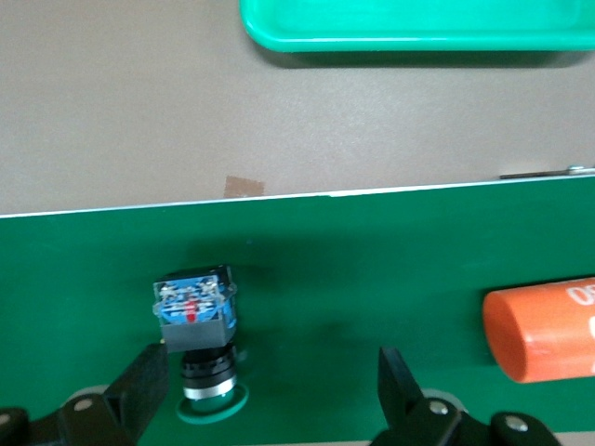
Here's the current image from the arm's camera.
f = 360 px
From where the picture was taken, the surface at (276, 188) is about 269 millimetres away.
Along the camera's viewing axis, the surface at (129, 207) is 204 millimetres out.
Relative to the camera, the surface at (300, 320) sits at a depth of 205 millimetres.
Along the camera's viewing axis, the surface at (224, 113) is 265 millimetres out.
